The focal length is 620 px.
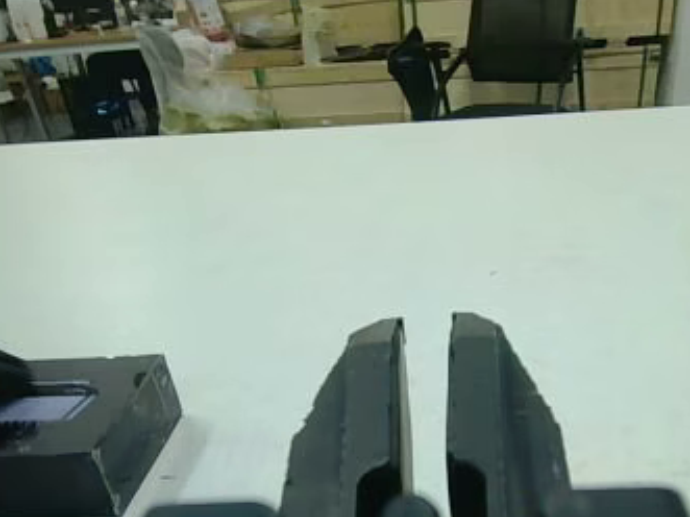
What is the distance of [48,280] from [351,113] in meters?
2.614

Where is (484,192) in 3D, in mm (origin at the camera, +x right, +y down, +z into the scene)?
(99, -47, 443)

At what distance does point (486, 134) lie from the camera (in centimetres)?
61.2

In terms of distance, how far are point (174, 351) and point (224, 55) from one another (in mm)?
2779

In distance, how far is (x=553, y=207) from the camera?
402mm

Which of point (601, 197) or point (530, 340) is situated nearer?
point (530, 340)

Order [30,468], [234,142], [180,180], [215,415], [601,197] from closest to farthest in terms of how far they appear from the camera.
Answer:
[30,468], [215,415], [601,197], [180,180], [234,142]

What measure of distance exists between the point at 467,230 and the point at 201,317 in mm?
168

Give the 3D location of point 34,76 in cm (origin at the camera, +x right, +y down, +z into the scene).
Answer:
(-223.6, -129.3, 511.3)

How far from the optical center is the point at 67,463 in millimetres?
184

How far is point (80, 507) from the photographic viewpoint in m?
0.189

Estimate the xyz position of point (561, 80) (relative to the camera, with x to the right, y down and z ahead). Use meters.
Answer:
(0.786, -0.643, 2.287)

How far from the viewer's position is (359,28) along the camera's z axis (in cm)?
301.1

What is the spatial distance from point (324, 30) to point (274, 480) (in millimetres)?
3068

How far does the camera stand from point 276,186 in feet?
1.707

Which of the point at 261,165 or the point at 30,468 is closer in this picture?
the point at 30,468

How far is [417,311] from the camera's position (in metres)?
0.290

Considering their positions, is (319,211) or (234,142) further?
(234,142)

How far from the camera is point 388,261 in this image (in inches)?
13.80

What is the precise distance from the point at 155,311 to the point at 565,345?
0.659 ft

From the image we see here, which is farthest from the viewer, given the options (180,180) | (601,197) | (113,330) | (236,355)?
(180,180)

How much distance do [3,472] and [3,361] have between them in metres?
0.043

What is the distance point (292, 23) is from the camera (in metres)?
3.085
